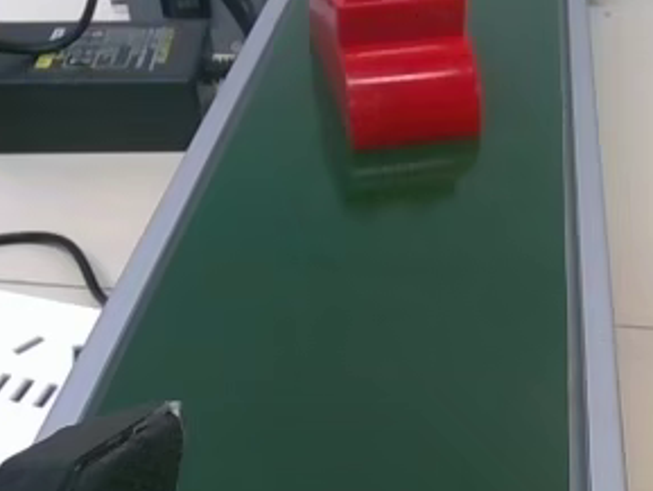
block (x, y)	(394, 39)
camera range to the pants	Pants not visible.
foreground pick, the spot at (502, 102) vs the spot at (543, 304)	The spot at (543, 304).
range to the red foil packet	Not in this picture.
